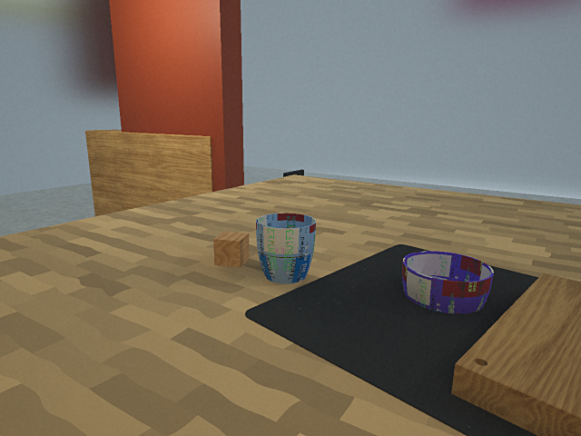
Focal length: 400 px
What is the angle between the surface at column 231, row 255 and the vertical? 0 deg.
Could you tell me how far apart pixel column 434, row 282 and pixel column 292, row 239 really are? 138 millimeters.
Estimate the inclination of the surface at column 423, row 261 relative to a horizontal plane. 87 deg.
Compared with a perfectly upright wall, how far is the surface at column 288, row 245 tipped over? 3 deg.
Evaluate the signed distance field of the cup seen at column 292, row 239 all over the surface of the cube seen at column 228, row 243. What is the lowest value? 28 millimeters.
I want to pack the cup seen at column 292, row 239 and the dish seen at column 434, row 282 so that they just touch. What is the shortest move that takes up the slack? 91 millimeters.
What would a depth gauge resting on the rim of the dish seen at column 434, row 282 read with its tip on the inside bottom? 26 millimeters.
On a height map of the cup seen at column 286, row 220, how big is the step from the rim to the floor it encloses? 60 millimeters.
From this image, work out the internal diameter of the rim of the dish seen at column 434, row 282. 79 millimeters.
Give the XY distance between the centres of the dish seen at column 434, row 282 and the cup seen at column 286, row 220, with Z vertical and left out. 164 millimeters.
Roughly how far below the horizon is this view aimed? 14 deg.
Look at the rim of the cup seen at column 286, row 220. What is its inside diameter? 62 millimeters.
